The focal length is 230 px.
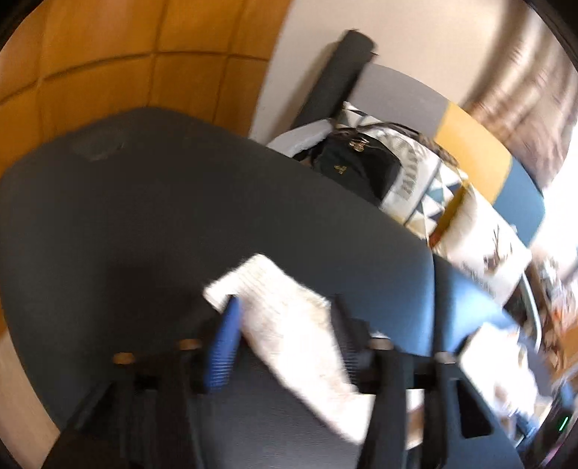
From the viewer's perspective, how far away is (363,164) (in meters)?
0.674

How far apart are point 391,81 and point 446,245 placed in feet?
2.284

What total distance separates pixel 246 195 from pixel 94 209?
0.238 m

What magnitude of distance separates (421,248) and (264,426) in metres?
0.396

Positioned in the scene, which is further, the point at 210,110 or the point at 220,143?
the point at 210,110

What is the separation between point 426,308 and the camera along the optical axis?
286 mm

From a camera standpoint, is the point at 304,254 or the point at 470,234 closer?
the point at 304,254

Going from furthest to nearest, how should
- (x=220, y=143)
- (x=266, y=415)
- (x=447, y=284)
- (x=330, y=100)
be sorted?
(x=330, y=100), (x=220, y=143), (x=447, y=284), (x=266, y=415)

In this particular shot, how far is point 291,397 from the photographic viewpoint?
16.7cm

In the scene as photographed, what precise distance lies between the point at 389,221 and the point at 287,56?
1.166 metres

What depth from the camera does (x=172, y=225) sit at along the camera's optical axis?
265mm

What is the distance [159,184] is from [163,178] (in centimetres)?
1.8

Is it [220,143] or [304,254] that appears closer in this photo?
[304,254]

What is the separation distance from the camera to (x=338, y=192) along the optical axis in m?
0.430

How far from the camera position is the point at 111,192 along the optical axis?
270mm

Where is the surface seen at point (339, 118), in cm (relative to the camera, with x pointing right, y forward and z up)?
(20.1, 80.1, 45.3)

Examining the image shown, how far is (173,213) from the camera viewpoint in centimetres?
28.0

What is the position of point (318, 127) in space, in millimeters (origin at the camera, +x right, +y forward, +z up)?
(106, 762, 388)

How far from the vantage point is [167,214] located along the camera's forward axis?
10.82 inches

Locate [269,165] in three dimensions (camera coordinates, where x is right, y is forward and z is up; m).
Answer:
(-0.037, 0.430, 0.135)

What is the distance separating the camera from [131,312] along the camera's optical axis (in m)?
0.176

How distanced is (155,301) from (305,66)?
1300 millimetres

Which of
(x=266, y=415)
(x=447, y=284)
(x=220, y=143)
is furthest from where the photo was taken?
(x=220, y=143)
